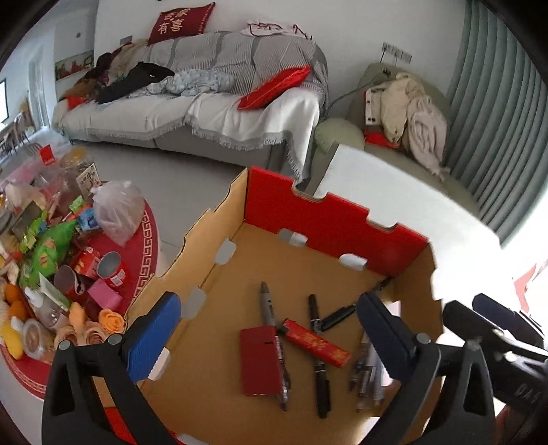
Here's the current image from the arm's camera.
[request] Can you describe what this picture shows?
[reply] A gripper is held over an open box containing pens and small red items, with a round tray of assorted objects to the left and a draped sofa and an armchair in the background.
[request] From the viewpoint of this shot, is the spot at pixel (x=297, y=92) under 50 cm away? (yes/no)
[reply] No
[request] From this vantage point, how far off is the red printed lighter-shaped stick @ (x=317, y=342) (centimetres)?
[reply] 18.0 cm
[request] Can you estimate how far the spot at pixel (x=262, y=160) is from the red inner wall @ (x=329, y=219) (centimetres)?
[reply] 89.6 cm
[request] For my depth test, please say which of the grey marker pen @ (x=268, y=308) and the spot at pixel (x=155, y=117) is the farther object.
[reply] The spot at pixel (x=155, y=117)
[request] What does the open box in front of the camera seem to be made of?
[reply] Cardboard
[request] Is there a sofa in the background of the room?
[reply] Yes, there is.
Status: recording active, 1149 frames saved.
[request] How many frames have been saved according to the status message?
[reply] 1149 frames
